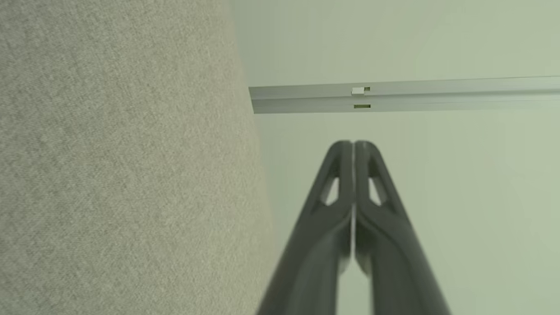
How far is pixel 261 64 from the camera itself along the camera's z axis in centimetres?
79.4

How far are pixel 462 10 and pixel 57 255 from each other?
68.7cm

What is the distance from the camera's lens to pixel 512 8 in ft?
2.064

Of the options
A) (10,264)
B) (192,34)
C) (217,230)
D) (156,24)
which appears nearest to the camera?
(10,264)

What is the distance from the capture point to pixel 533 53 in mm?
664

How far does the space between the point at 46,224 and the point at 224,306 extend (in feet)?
0.719

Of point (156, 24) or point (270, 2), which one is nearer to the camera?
point (156, 24)

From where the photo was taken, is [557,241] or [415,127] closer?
[415,127]

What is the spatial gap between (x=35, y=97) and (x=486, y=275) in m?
1.134

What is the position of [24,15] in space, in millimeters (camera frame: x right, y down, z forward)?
(-107, -60, 178)

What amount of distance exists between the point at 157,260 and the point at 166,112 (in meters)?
0.098

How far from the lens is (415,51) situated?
0.714 m

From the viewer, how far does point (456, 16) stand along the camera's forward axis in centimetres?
65.9

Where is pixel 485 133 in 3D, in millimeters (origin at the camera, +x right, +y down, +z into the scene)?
(432, -49, 787)

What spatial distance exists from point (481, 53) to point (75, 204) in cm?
70.6

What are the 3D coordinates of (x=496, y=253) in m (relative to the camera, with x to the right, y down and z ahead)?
(0.560, 0.252, 0.981)

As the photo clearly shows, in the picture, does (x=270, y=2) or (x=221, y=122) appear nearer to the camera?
(x=221, y=122)

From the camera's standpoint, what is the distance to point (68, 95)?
0.203 meters

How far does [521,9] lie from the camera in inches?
24.68

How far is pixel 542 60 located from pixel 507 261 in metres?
0.566

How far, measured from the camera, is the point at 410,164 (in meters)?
0.872

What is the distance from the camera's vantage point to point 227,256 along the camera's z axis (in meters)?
0.387

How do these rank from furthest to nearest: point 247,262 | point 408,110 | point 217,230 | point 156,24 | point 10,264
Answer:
point 408,110 → point 247,262 → point 217,230 → point 156,24 → point 10,264
